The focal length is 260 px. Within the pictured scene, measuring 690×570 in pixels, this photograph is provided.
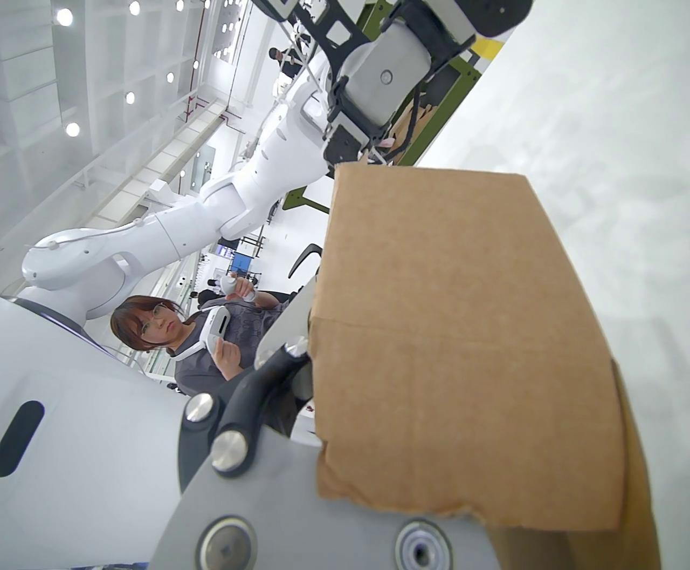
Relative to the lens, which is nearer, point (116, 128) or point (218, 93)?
point (116, 128)

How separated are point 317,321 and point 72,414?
36.1cm

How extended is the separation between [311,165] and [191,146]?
660.3 cm

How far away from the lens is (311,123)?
324 millimetres

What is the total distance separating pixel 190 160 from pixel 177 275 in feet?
8.518

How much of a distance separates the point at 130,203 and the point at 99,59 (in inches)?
89.53

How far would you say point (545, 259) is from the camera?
76mm

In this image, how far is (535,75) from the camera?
31.3cm

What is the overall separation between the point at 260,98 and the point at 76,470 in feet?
24.354

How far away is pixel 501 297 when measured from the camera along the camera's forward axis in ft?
0.221

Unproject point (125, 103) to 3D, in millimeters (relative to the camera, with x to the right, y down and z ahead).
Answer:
(-3808, -2966, 4286)

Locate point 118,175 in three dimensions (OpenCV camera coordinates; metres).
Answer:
(-4.105, -1.761, 4.561)

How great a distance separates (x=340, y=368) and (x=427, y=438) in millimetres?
23

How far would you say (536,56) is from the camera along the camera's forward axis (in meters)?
0.316

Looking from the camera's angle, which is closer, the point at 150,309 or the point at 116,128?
the point at 150,309

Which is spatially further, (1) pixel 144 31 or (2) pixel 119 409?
(1) pixel 144 31

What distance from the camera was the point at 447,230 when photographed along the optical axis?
8.6 centimetres

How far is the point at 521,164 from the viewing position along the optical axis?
1.010ft

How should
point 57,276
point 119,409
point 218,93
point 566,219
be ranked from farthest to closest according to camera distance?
1. point 218,93
2. point 57,276
3. point 119,409
4. point 566,219

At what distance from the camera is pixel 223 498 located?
0.049 meters

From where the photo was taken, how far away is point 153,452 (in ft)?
0.929

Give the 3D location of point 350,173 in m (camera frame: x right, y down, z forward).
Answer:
(0.005, -0.040, 0.106)

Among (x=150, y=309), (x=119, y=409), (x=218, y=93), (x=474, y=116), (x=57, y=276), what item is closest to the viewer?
(x=119, y=409)
